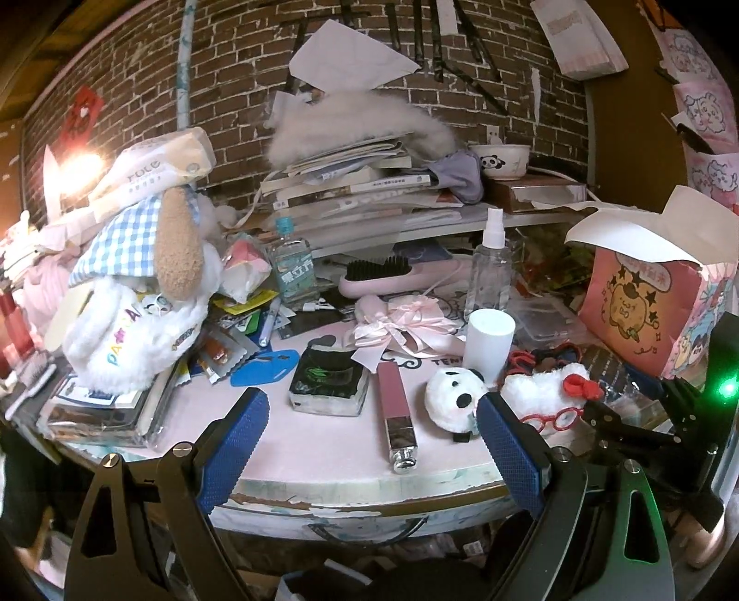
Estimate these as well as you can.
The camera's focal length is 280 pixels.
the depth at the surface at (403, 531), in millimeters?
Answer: 203 mm
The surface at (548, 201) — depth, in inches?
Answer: 14.6 in
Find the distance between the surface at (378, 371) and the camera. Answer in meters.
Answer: 0.222 m
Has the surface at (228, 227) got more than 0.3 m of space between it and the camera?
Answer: Yes
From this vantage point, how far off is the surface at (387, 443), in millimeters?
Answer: 185 mm
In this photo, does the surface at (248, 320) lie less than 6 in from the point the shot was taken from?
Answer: No
